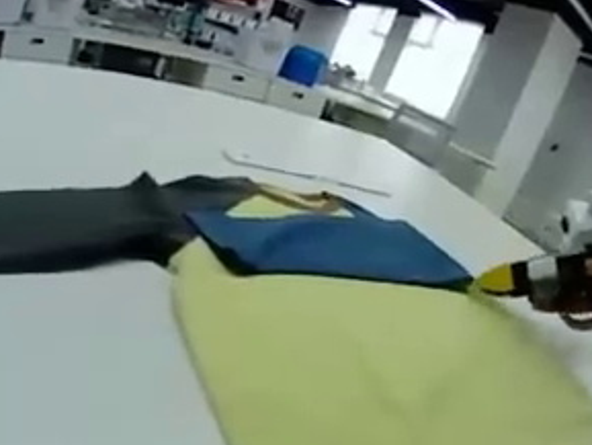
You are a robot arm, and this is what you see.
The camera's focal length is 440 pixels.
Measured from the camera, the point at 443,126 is 2886 millimetres away.
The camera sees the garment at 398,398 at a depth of 247 millimetres.
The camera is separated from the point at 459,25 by 5561 millimetres.
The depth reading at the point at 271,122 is 968 millimetres.
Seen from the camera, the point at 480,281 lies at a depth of 448 millimetres.
